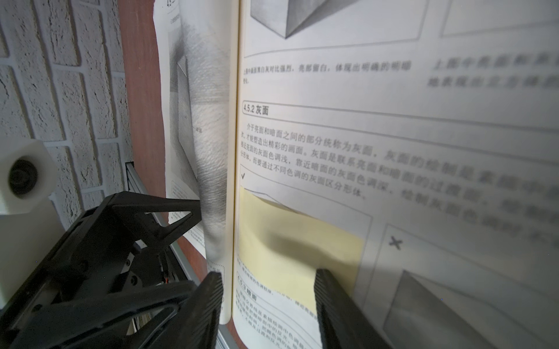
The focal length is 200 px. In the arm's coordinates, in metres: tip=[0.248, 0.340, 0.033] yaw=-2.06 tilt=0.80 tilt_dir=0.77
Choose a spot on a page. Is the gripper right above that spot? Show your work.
Page: at (399, 125)
Spot straight below the gripper: (297, 262)
Offset right in the picture ≈ 0.038 m
Offset up in the picture ≈ 0.070 m
Picture right, in the arm's axes = (cos(yaw), sin(yaw)) = (cos(-2.06), sin(-2.06)) = (-0.470, -0.883)
Picture up, in the arm's axes = (-sin(yaw), cos(yaw)) = (0.883, -0.470)
Move = offset right · picture right + offset up · picture up = 0.038 · (-0.470, -0.883) + 0.070 · (0.883, -0.470) = (0.044, -0.066) m
Target = tip + move = (0.248, 0.340) + (0.044, -0.066) = (0.292, 0.274) m
Distance to move = √(0.044² + (-0.066)²) = 0.079 m
Lined up (within 0.02 m)? 0.079 ≥ 0.02, so no
